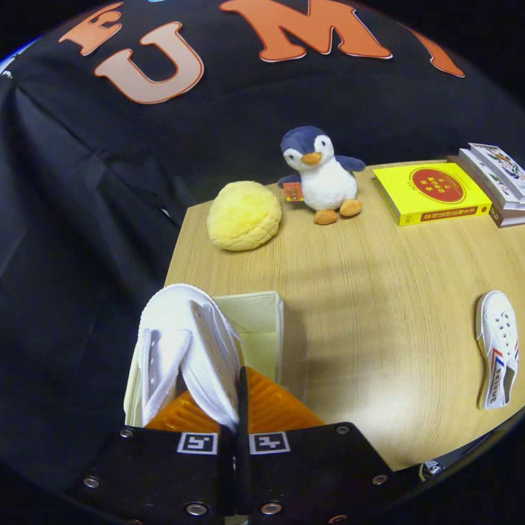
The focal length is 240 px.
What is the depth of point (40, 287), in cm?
59.3
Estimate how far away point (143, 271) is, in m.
0.982
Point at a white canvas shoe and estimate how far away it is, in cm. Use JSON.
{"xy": [185, 350], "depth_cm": 12.1}
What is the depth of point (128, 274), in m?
0.944
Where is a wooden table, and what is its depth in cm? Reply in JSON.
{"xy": [386, 306], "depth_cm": 33.1}
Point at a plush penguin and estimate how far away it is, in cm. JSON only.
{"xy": [320, 176], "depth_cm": 40.6}
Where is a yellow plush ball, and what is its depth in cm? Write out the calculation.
Position in the image: (243, 215)
Opposite edges: (208, 216), (281, 216)
Size in the image = 281 - 208 = 73 px
Real size ≈ 14.9 cm
Depth = focal length × real size / size in the image = 240 × 14.9 / 73 = 49.0 cm
